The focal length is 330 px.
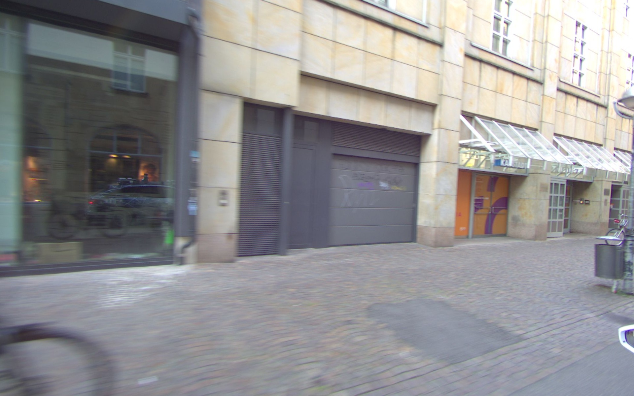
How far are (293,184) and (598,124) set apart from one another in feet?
48.2

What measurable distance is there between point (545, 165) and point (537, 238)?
262 cm

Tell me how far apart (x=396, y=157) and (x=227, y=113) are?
16.5 feet

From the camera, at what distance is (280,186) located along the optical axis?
7041mm

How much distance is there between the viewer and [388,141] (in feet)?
29.8

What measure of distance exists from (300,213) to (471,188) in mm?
6910

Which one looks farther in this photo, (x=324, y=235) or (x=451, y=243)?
(x=451, y=243)

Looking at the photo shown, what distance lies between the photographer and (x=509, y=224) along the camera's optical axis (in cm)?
1251

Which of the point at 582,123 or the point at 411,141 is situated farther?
the point at 582,123

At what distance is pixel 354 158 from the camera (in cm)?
867

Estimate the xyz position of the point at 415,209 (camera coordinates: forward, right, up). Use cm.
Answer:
(965, 287, -25)

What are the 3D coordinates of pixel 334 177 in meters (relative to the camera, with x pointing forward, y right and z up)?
(8.37, 0.38, 0.57)

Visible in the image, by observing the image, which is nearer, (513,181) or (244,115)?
(244,115)

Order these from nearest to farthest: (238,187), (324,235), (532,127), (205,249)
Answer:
(205,249) < (238,187) < (324,235) < (532,127)

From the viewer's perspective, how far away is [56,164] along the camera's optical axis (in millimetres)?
8748

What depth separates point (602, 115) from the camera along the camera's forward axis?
14.2 metres

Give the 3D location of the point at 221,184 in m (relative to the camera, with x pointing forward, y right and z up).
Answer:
(6.17, -1.87, 0.29)

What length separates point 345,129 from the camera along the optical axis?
8285mm

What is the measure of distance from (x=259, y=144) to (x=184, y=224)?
7.24ft

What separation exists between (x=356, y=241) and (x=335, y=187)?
1.55 m

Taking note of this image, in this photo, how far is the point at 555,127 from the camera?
40.5ft

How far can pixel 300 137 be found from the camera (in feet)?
25.3

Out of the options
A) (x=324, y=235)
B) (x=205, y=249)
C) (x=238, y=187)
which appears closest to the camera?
(x=205, y=249)
